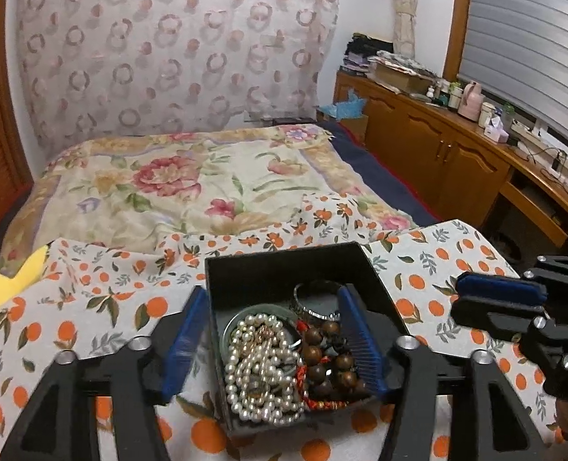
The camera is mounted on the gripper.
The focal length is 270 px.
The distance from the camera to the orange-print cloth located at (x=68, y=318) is 19 cm.
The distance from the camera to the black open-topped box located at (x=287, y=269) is 22 cm.
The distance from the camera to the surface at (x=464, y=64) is 130 cm.
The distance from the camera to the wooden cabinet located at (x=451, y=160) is 122 cm.
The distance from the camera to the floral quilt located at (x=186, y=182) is 87 cm.
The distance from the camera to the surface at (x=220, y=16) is 133 cm.
